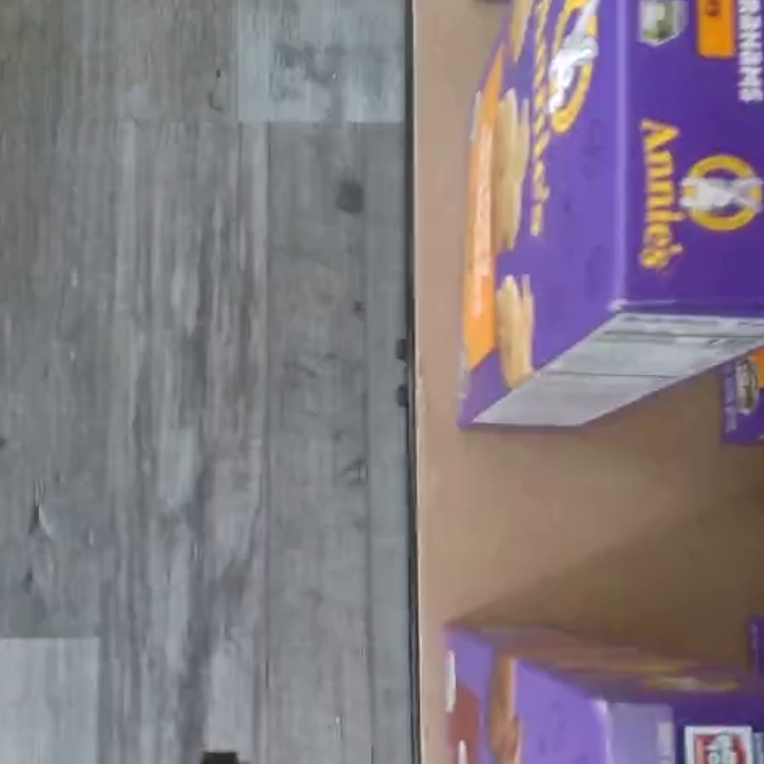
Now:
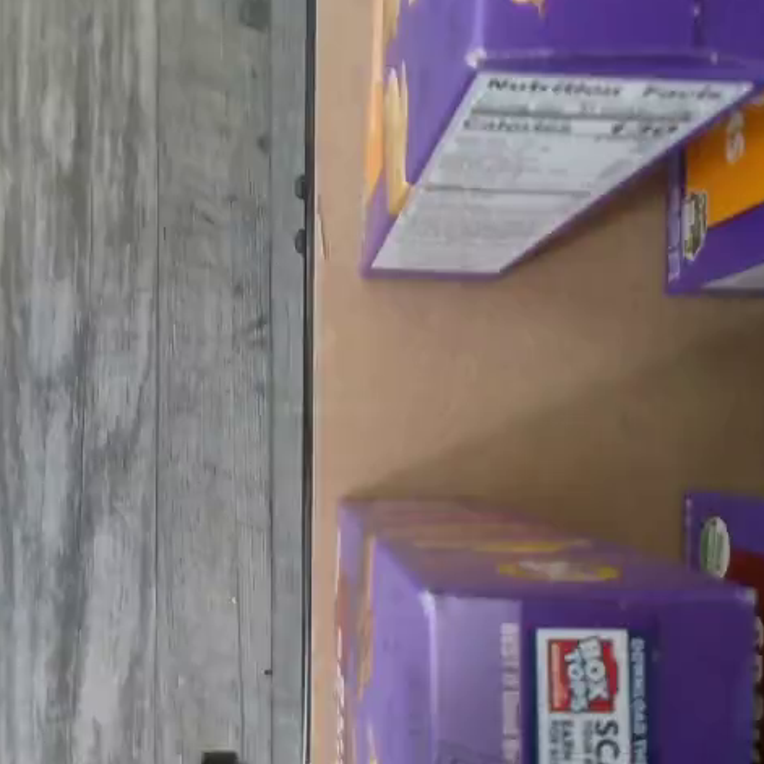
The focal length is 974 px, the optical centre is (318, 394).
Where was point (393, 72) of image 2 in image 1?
[510, 277]
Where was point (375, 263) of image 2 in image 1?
[476, 419]
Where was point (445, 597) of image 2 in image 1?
[614, 704]
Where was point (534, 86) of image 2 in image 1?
[656, 320]
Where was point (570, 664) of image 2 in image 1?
[709, 752]
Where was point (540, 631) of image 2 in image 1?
[687, 728]
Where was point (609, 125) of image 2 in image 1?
[705, 340]
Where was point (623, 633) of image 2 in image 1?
[748, 729]
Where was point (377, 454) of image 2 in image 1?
[476, 584]
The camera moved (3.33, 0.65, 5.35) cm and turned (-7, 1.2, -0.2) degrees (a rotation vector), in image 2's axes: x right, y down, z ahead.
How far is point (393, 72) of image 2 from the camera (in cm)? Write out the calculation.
Same point in image 1: (510, 277)
Lens distortion: small
With the camera's turn undone = (510, 277) rotated by (7, -1.2, 0.2) degrees = (494, 155)
Parallax in x = 494 - 393 = 101 px
Pixels from centre = 494 - 318 = 176 px
Depth = (focal length * move right - pixels from centre * move ahead) / parallax = (974 * 3.33 - 176 * 5.35) / 101 = (3243.42 - 941.6) / 101 = 2301.82 / 101 = 22.8 cm
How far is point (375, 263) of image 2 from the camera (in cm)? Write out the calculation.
Same point in image 1: (476, 419)
Lens distortion: small
With the camera's turn undone = (476, 419) rotated by (7, -1.2, 0.2) degrees = (456, 300)
Parallax in x = 456 - 375 = 81 px
Pixels from centre = 456 - 318 = 138 px
Depth = (focal length * move right - pixels from centre * move ahead) / parallax = (974 * 3.33 - 138 * 5.35) / 81 = (3243.42 - 738.3) / 81 = 2505.12 / 81 = 30.9 cm
